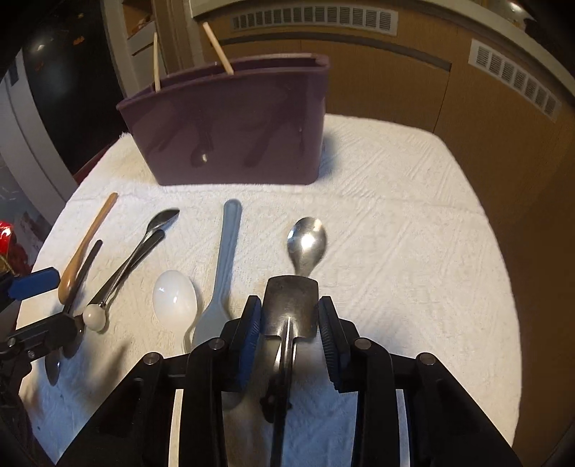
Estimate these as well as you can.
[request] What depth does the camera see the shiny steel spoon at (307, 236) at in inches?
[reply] 5.9 inches
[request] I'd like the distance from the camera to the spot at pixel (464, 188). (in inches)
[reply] 7.6 inches
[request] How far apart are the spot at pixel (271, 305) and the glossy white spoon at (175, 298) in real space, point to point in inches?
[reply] 2.9 inches
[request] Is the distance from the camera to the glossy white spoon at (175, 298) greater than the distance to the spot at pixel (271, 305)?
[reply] yes
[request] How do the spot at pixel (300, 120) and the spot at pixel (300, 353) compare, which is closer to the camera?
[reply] the spot at pixel (300, 353)
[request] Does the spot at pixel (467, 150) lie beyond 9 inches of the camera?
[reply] yes
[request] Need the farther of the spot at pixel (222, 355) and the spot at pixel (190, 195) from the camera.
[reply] the spot at pixel (190, 195)
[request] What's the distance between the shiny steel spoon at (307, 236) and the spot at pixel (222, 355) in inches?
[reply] 3.9 inches
